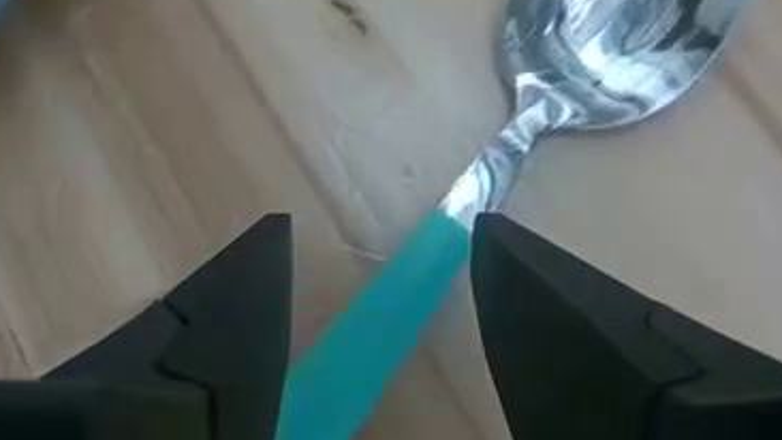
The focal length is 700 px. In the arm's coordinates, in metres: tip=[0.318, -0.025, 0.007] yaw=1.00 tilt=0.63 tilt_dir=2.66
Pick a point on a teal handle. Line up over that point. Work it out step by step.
Teal handle: at (383, 291)
Spot straight below the gripper: (378, 251)
Offset right in the picture ≈ 0.000 m
Offset up in the picture ≈ -0.008 m
Picture right, in the arm's axes = (cos(yaw), sin(yaw)) = (cos(1.00), sin(1.00)) = (0.540, 0.841)
Picture up, in the arm's axes = (-sin(yaw), cos(yaw)) = (-0.841, 0.540)
Move = offset right × picture right + offset up × picture up = 0.000 × (0.540, 0.841) + (-0.008) × (-0.841, 0.540) = (0.007, -0.004) m
New position = tip + move = (0.318, -0.025) + (0.007, -0.004) = (0.325, -0.029) m
Length of the move = √(0.007² + (-0.004)²) = 0.008 m
Lined up before moving (within 0.02 m)? 0.008 < 0.02, so yes
